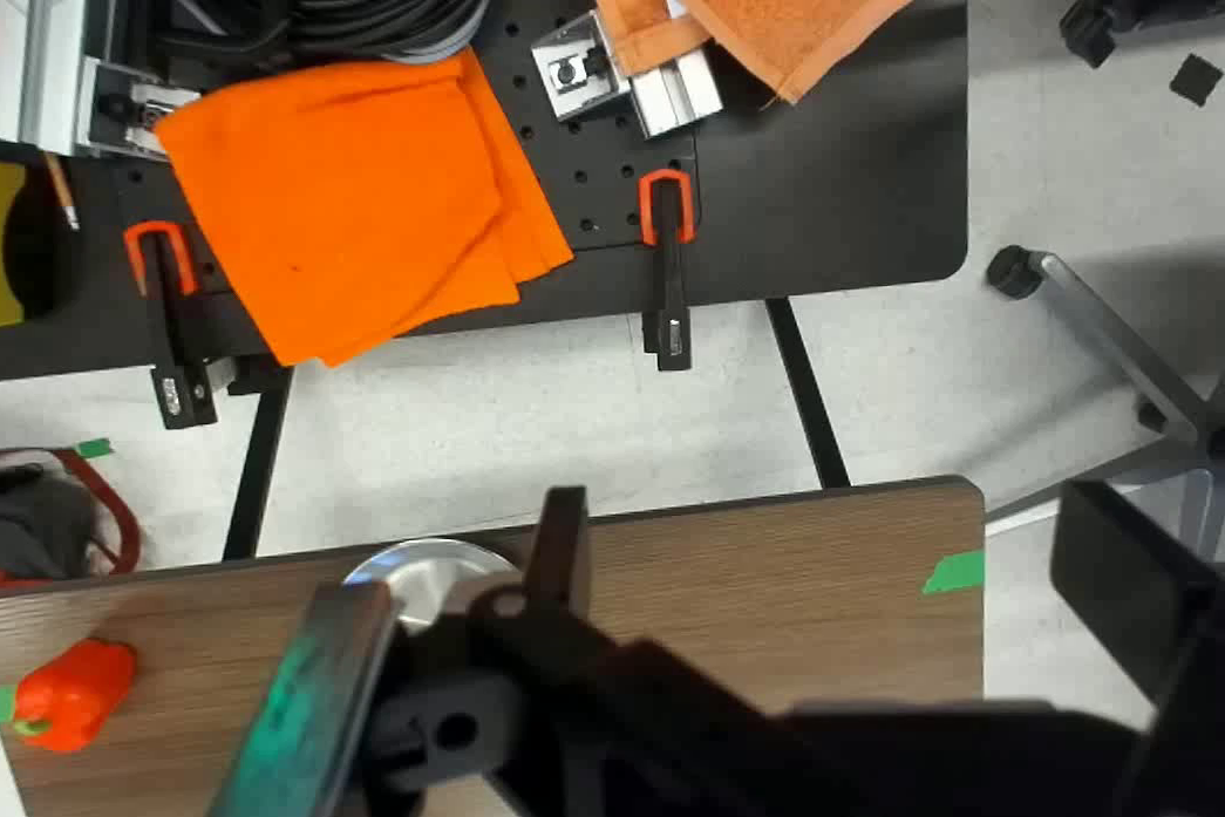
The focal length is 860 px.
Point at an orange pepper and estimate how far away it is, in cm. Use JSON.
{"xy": [69, 693], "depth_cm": 46.7}
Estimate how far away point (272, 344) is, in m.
0.464
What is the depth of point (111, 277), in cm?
46.3
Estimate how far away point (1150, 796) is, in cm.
7.3
